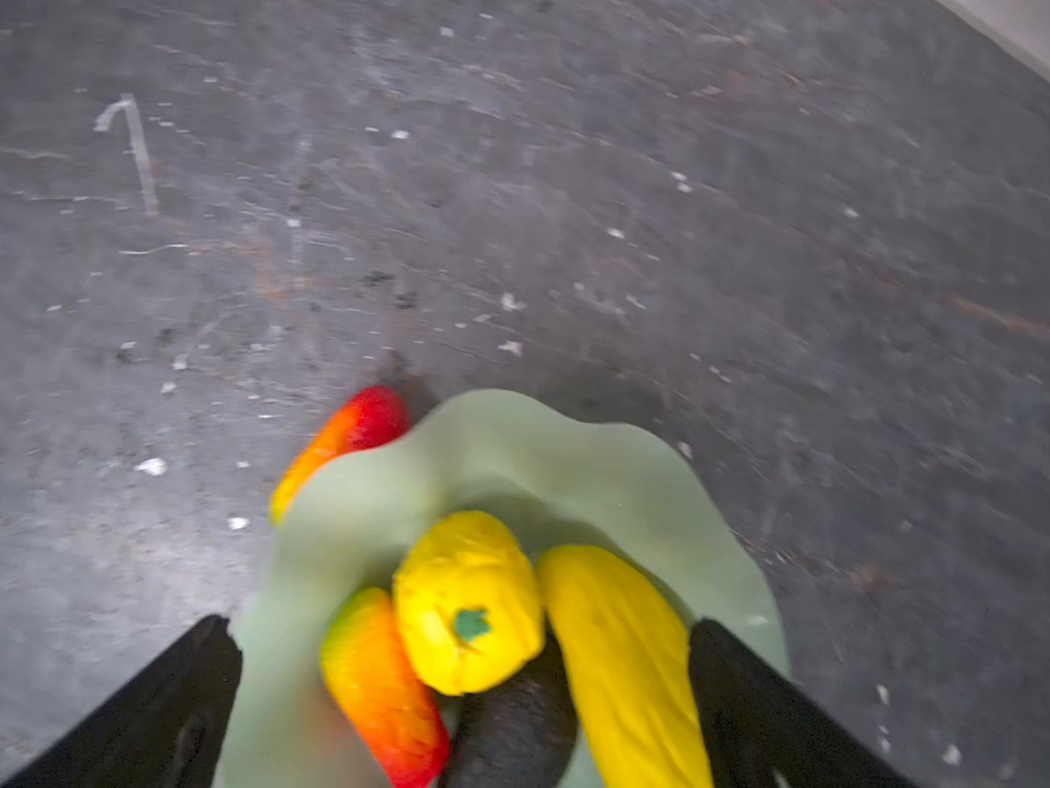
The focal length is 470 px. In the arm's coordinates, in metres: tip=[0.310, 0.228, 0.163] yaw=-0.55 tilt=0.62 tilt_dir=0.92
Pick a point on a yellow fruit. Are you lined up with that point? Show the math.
Yellow fruit: pixel (465, 582)
Where the gripper would land, going straight down: (444, 539)
Gap right in the picture ~ 0.008 m
Gap up in the picture ~ -0.014 m
Picture right, in the arm's axes = (cos(yaw), sin(yaw)) = (cos(-0.55), sin(-0.55)) = (0.853, -0.523)
Picture up, in the arm's axes = (-sin(yaw), cos(yaw)) = (0.523, 0.853)
Move = gap right * picture right + gap up * picture up = 0.008 * (0.853, -0.523) + (-0.014) * (0.523, 0.853) = (0.000, -0.016) m
Goal = tip + move = (0.310, 0.228) + (0.000, -0.016) = (0.310, 0.212) m
Distance to move = sqrt(0.000**2 + (-0.016)**2) = 0.016 m
Lined up (within 0.02 m)? 0.016 < 0.02, so yes
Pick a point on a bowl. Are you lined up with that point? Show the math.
Bowl: pixel (575, 481)
Where the gripper would land, going straight down: (444, 539)
Gap right in the picture ~ 0.061 m
Gap up in the picture ~ 0.021 m
Picture right, in the arm's axes = (cos(yaw), sin(yaw)) = (cos(-0.55), sin(-0.55)) = (0.853, -0.523)
Picture up, in the arm's axes = (-sin(yaw), cos(yaw)) = (0.523, 0.853)
Move = gap right * picture right + gap up * picture up = 0.061 * (0.853, -0.523) + 0.021 * (0.523, 0.853) = (0.063, -0.014) m
Goal = tip + move = (0.310, 0.228) + (0.063, -0.014) = (0.373, 0.214) m
Distance to move = sqrt(0.063**2 + (-0.014)**2) = 0.065 m
Lined up (within 0.02 m)? 0.065 >= 0.02, so no
